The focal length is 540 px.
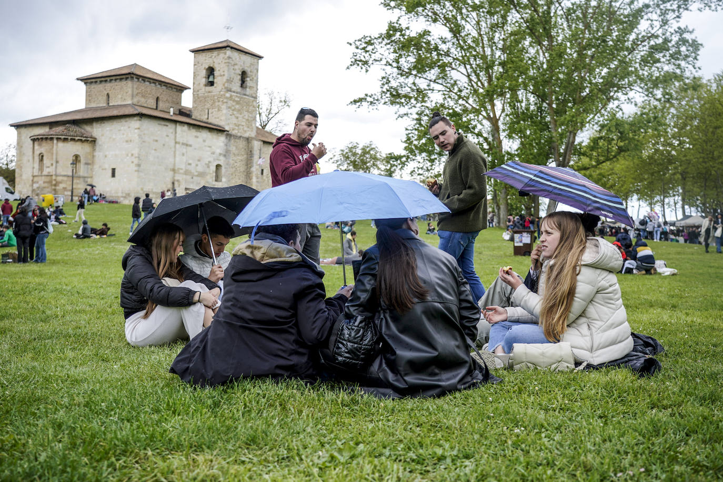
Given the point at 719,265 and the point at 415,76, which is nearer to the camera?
the point at 719,265

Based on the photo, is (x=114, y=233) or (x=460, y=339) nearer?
(x=460, y=339)

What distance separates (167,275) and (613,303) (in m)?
3.80

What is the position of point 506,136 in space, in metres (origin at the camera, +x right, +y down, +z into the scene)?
(7.35, -5.33, 27.58)

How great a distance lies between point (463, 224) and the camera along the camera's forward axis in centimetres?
584

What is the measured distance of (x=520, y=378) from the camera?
395cm

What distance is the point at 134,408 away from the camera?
3266 millimetres

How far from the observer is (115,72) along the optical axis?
5572 cm

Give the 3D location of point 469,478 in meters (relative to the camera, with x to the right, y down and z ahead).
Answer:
(0.50, 1.10, 2.52)

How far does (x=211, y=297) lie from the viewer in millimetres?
4816

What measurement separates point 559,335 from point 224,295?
250 centimetres

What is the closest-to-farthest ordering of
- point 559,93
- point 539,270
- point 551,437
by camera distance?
1. point 551,437
2. point 539,270
3. point 559,93

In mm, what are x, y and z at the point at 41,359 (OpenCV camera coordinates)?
(-2747, 1013, 4664)

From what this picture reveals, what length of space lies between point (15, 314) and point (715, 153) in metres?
43.0

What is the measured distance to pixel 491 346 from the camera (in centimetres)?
478

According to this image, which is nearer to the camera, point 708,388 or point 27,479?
point 27,479

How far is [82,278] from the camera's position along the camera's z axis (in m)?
11.4

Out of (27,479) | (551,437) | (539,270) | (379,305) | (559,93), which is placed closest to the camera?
(27,479)

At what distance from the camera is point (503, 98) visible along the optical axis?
28.2 m

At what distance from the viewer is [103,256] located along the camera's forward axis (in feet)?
58.5

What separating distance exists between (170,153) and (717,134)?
150ft

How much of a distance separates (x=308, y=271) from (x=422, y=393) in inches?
42.7

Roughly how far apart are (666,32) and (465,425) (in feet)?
90.8
